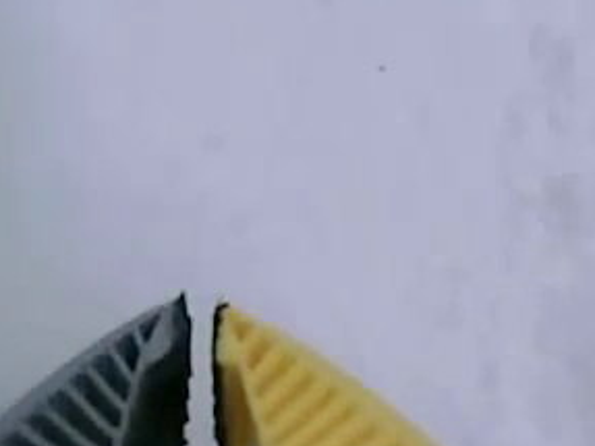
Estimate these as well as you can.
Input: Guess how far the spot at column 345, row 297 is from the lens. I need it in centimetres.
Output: around 24.3 cm
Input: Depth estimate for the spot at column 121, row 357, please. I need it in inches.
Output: around 4.7 in
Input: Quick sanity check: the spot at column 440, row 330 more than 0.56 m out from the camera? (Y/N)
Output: N
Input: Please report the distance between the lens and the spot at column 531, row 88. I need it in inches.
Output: around 8.8 in
